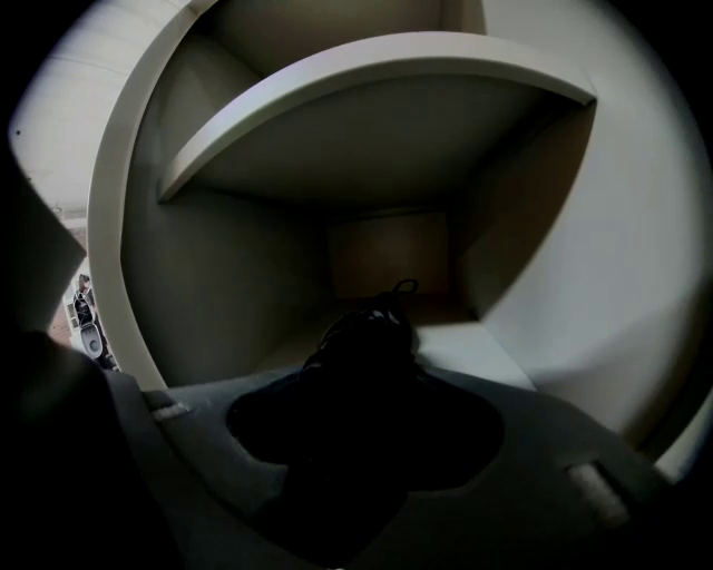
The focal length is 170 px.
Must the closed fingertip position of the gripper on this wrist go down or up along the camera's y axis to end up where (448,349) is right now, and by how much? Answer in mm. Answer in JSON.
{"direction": "down", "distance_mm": 27}

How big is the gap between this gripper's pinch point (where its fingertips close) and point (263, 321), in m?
0.15

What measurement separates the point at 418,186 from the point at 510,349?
0.26 meters

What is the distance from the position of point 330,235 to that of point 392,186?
229 millimetres

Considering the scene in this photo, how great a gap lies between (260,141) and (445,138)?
0.14m

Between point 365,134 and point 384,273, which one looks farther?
point 384,273

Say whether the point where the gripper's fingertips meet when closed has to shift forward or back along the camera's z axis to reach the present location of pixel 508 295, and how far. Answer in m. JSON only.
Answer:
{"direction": "forward", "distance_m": 0.035}

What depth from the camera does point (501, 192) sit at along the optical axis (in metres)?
0.13

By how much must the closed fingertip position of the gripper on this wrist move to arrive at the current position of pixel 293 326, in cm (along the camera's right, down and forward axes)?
(-10.4, 2.2, 16.2)

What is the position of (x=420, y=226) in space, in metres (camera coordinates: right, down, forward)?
(0.144, -0.131, 0.371)

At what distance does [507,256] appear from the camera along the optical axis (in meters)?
0.14

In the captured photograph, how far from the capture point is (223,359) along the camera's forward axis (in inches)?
5.42

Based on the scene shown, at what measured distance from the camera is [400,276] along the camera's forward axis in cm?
40.7

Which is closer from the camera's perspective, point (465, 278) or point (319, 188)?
point (319, 188)

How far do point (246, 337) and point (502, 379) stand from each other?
273 millimetres

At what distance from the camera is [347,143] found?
0.10 m

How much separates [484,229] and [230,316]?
319mm

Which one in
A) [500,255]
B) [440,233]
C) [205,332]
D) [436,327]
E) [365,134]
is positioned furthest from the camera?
[440,233]

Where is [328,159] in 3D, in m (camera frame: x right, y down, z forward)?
(-0.027, -0.108, 0.128)

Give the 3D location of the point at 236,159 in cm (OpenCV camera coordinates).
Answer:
(-8.9, -8.9, 9.0)

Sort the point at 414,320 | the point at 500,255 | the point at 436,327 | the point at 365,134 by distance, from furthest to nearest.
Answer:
the point at 414,320
the point at 436,327
the point at 500,255
the point at 365,134

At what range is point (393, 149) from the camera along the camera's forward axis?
121 millimetres

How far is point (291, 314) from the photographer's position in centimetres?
26.6

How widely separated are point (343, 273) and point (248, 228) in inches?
10.80

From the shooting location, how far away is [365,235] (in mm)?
405

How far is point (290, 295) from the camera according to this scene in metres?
0.27

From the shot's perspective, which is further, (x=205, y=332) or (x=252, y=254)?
(x=252, y=254)
